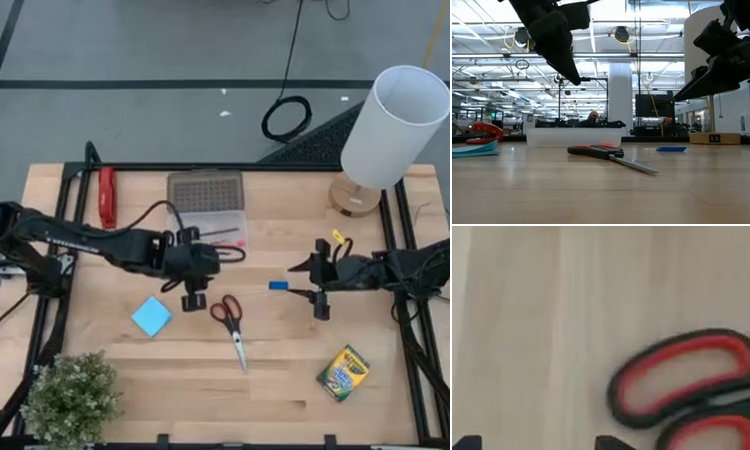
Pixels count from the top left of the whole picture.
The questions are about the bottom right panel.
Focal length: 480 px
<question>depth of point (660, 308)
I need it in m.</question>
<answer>0.249 meters</answer>
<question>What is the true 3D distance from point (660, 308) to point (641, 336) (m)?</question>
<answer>0.017 meters</answer>
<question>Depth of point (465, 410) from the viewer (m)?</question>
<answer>0.228 meters</answer>
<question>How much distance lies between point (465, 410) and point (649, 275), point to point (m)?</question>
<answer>0.114 meters</answer>
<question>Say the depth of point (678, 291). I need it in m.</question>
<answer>0.251 meters</answer>
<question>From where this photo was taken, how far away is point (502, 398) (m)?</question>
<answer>0.231 meters</answer>
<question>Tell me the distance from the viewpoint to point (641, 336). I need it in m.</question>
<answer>0.244 meters</answer>
